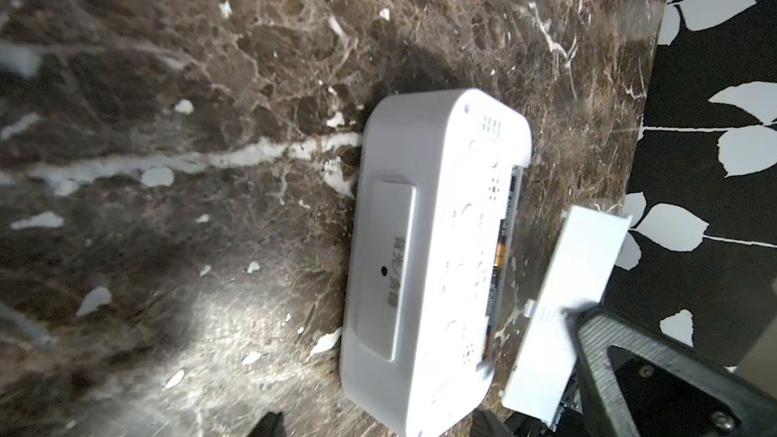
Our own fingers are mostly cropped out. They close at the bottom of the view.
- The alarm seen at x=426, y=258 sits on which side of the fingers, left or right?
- Right.
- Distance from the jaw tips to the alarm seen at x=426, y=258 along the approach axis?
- Approximately 0.041 m.
